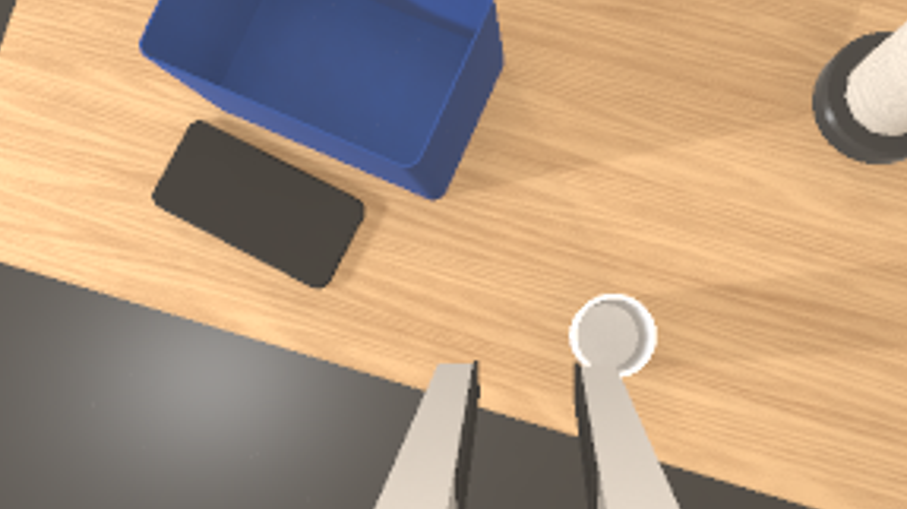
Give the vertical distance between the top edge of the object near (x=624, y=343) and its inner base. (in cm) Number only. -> 6
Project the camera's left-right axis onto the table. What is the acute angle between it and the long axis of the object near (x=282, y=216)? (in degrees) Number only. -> 28
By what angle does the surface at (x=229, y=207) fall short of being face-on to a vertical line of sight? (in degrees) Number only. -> 0
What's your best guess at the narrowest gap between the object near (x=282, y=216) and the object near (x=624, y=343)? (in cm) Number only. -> 17
